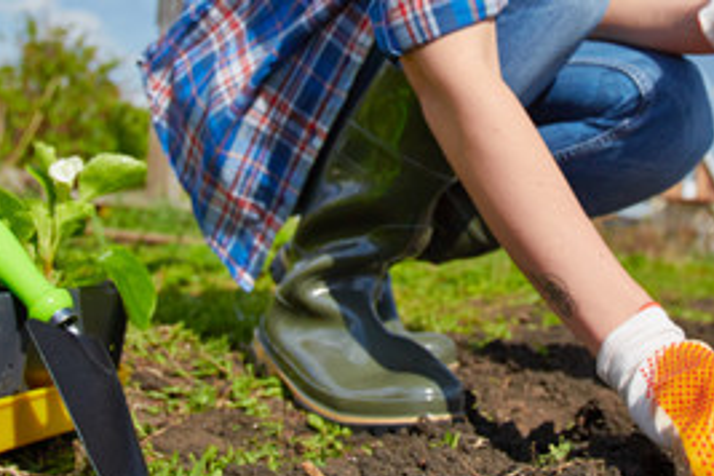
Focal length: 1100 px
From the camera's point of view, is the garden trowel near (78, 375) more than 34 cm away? yes
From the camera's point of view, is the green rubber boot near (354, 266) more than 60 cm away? yes
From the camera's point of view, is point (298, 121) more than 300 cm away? no
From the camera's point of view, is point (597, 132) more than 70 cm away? yes
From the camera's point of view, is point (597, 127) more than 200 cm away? no
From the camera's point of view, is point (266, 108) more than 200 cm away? no
